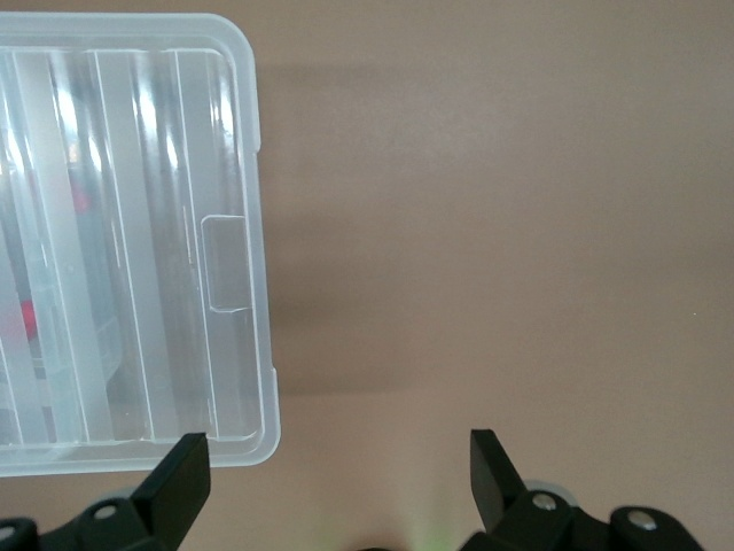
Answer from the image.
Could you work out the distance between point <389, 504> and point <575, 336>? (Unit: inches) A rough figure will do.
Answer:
15in
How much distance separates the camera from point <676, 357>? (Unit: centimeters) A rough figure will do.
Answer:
64cm
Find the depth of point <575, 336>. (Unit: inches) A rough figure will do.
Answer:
24in
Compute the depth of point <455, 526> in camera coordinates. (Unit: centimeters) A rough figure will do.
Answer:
69cm
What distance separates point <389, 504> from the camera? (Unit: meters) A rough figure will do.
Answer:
0.67m
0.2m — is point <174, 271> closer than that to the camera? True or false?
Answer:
false
